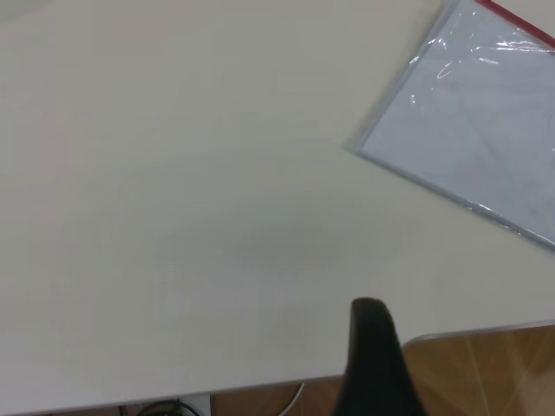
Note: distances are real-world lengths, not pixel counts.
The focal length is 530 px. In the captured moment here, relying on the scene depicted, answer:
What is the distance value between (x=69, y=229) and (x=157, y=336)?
0.14 meters

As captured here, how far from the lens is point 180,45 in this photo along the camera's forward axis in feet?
1.99

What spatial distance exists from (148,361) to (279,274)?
0.14 meters

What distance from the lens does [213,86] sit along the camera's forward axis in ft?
1.91

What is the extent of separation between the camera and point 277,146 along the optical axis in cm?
54.7

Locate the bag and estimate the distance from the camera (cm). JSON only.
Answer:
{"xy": [485, 113], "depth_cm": 54.6}

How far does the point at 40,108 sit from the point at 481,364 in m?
1.02

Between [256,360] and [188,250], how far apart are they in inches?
4.83

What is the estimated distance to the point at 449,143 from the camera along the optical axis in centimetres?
53.6

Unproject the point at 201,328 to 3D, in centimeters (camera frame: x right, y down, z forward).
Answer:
(-7.3, 10.2, 47.4)

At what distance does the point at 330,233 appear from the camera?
0.51 m

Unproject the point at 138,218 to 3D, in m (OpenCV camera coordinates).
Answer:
(-0.142, 0.004, 0.519)

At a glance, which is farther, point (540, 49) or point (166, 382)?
point (540, 49)

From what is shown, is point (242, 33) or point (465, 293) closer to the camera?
point (465, 293)

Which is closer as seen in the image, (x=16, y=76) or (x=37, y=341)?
(x=37, y=341)

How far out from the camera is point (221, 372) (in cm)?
45.8

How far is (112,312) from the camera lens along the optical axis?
482mm

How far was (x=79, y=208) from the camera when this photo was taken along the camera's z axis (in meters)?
0.53
